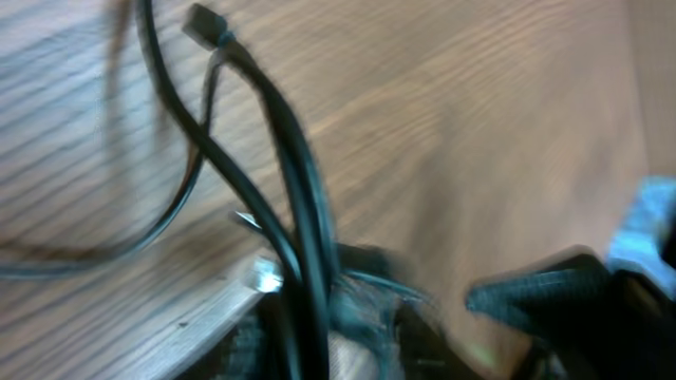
The distance from the camera to point (x=437, y=251) is 0.311 m.
The depth of point (x=357, y=177) is 0.254 m.
Along the camera's viewing axis, point (x=587, y=296) is 0.198 m out.
The camera is separated from point (x=648, y=334) by 0.171 m.
Looking through the camera, point (x=53, y=281) is about 0.155 m away.
As for point (x=186, y=238) and point (x=48, y=144), the farther away is point (x=186, y=238).
As the crow flies, point (x=48, y=144) to point (x=186, y=238) is 0.075 m.
